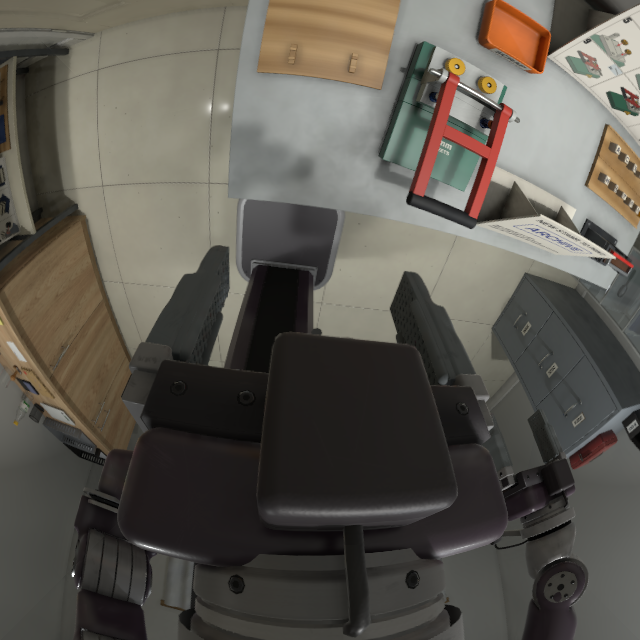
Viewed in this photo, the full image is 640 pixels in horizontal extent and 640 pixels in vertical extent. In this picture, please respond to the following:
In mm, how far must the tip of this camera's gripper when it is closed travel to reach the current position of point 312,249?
957

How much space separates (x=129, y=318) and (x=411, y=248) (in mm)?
1770

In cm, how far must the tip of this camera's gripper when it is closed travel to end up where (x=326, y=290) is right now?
136.4

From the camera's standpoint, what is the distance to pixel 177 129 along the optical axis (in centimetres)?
92.4

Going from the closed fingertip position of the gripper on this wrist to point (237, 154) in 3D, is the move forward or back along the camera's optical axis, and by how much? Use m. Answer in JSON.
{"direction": "forward", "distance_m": 0.206}

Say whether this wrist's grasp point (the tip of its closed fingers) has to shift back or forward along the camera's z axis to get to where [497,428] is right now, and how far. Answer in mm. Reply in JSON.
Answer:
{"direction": "forward", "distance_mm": 122}

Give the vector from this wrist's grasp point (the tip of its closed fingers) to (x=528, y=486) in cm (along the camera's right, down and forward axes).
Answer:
(22.6, 20.2, 5.7)

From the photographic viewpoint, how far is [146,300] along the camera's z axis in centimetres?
152.3

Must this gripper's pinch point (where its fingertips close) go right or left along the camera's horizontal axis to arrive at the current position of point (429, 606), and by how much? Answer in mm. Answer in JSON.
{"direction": "right", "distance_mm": 24}

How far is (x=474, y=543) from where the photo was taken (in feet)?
0.152

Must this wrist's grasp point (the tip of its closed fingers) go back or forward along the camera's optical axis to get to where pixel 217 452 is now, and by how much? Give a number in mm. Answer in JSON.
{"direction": "back", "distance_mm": 102}

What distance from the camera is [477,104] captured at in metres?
0.261

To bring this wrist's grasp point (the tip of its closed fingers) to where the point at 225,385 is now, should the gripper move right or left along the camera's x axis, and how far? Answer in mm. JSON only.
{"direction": "left", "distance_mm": 21}

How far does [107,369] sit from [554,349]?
264.9 centimetres

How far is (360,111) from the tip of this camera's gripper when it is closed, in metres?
0.322

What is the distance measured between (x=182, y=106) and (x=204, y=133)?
16.5 cm

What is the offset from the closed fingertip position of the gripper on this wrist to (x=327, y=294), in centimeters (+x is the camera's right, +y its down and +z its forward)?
(4.3, -11.3, 137.5)

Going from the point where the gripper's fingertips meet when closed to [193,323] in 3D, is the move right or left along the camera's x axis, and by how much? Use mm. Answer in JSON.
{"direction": "left", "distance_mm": 43}

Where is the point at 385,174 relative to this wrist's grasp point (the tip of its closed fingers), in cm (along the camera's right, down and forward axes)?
(10.2, -19.7, 23.2)

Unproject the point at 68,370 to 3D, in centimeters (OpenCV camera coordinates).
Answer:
(-133.7, 26.8, 109.8)
